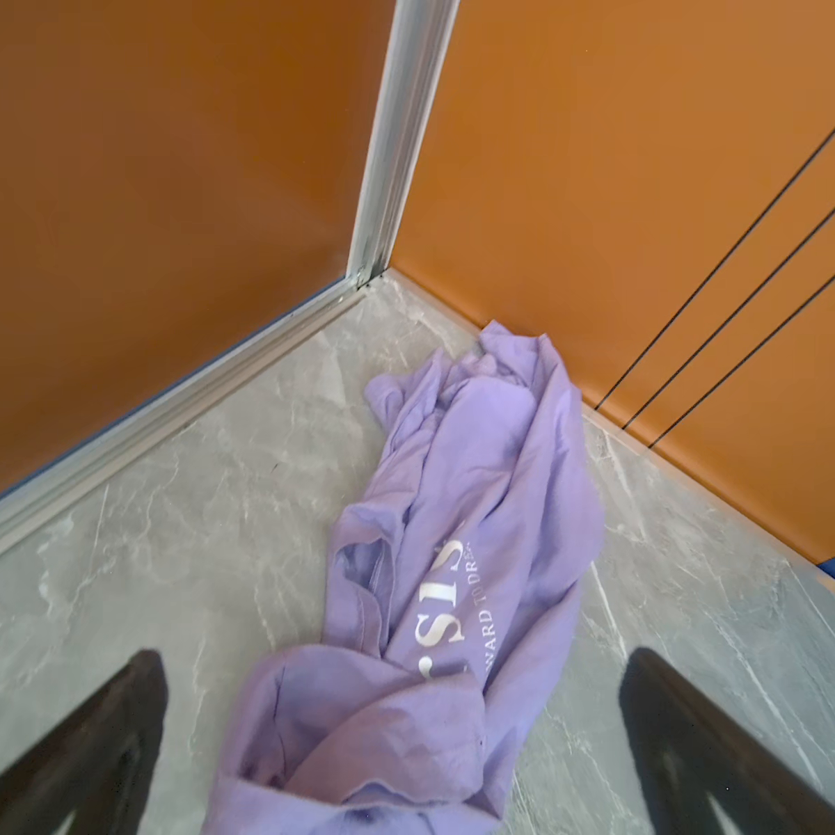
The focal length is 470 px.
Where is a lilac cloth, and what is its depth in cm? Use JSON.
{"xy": [380, 726], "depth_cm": 26.4}
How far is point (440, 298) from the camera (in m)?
0.619
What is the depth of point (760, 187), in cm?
38.0
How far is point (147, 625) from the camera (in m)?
0.304
